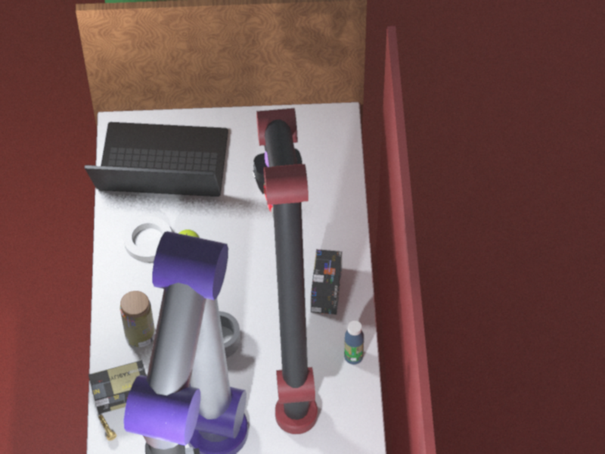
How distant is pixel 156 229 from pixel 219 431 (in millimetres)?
631

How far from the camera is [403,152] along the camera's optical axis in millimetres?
3854

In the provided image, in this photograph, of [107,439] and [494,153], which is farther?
[494,153]

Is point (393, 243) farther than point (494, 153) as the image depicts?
No

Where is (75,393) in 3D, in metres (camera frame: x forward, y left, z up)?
(4.612, 0.616, -0.452)

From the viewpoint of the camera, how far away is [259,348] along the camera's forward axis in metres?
3.875

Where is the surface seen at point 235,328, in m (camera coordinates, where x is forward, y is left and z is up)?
(3.850, 0.151, -0.228)

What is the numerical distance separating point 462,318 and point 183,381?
1.766 m

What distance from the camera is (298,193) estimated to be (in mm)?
3203

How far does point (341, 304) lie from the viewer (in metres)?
3.938

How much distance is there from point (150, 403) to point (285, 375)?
22.84 inches

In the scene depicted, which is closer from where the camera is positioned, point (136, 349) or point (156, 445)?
point (156, 445)

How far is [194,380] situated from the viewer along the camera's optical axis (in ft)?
11.384

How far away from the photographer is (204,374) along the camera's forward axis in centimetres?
342.6

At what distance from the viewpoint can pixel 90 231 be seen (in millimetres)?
4908

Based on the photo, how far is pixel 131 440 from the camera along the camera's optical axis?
374.6 centimetres

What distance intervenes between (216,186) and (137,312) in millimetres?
414
